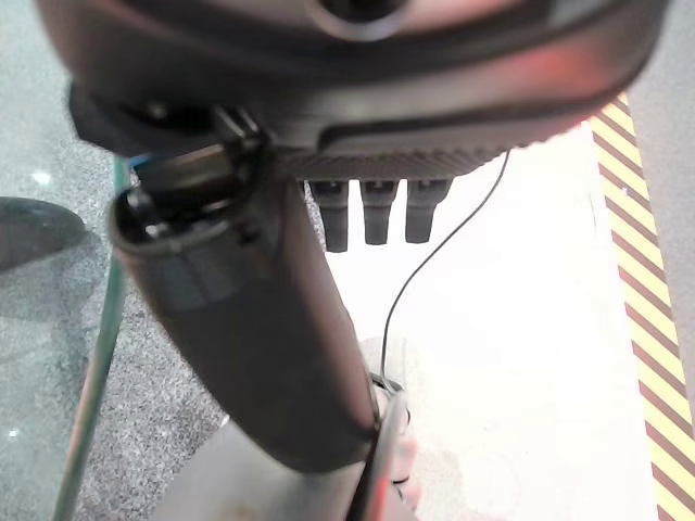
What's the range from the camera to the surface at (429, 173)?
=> approx. 0.07 meters
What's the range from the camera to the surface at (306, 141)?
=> approx. 0.05 meters
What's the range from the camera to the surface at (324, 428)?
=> approx. 0.09 meters
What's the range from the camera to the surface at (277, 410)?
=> approx. 0.08 meters
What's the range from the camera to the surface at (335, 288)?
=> approx. 0.08 meters
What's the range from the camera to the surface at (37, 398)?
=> approx. 0.51 meters
